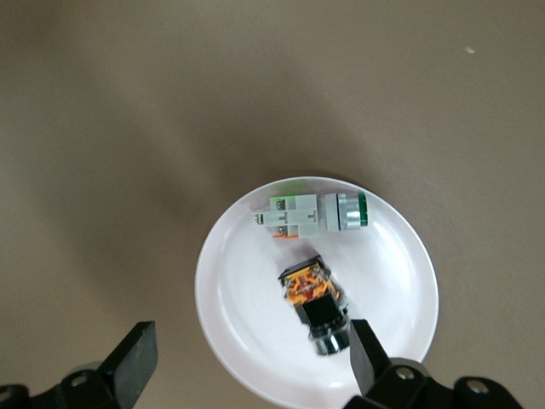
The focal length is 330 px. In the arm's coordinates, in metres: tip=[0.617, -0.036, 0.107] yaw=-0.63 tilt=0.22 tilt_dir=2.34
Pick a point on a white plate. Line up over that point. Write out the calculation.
White plate: at (239, 327)
Going straight down, the gripper lands at: (284, 276)
Error right in the picture ≈ -0.042 m
Error up in the picture ≈ -0.053 m
Picture right, in the arm's axes = (cos(yaw), sin(yaw)) = (cos(-0.63), sin(-0.63)) = (0.808, -0.589)
Picture up, in the arm's axes = (-sin(yaw), cos(yaw)) = (0.589, 0.808)
Move = error right × picture right + error up × picture up = -0.042 × (0.808, -0.589) + (-0.053) × (0.589, 0.808) = (-0.065, -0.018) m
New position = tip + move = (0.617, -0.036) + (-0.065, -0.018) = (0.552, -0.054) m
Length of the move = √((-0.065)² + (-0.018)²) = 0.067 m
Lined up to begin with (within 0.02 m)? 0.067 ≥ 0.02, so no
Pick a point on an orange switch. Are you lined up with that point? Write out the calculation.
Orange switch: at (314, 301)
Going straight down, the gripper lands at: (284, 276)
Error right in the picture ≈ 0.023 m
Error up in the picture ≈ -0.017 m
Picture right, in the arm's axes = (cos(yaw), sin(yaw)) = (cos(-0.63), sin(-0.63)) = (0.808, -0.589)
Picture up, in the arm's axes = (-sin(yaw), cos(yaw)) = (0.589, 0.808)
Move = error right × picture right + error up × picture up = 0.023 × (0.808, -0.589) + (-0.017) × (0.589, 0.808) = (0.009, -0.027) m
New position = tip + move = (0.617, -0.036) + (0.009, -0.027) = (0.626, -0.063) m
Length of the move = √(0.009² + (-0.027)²) = 0.028 m
Lined up (within 0.02 m)? 0.028 ≥ 0.02, so no
